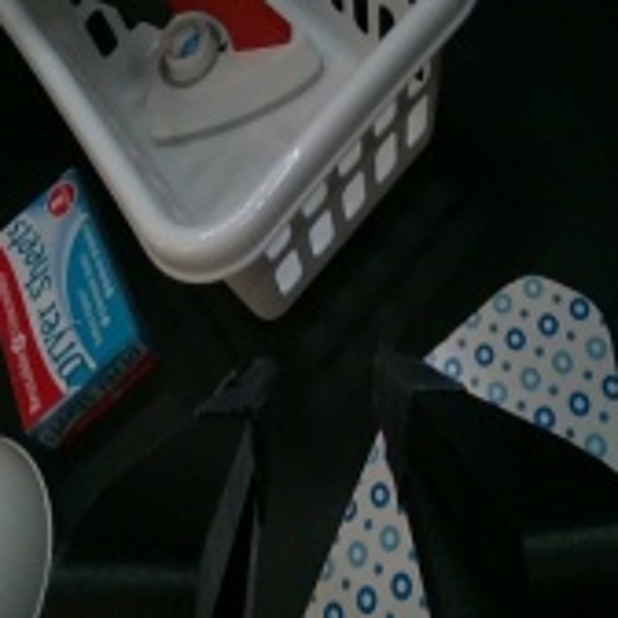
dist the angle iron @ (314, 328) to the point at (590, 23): not in this picture
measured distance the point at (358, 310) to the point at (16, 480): 0.205 m
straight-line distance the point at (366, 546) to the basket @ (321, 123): 0.147 m
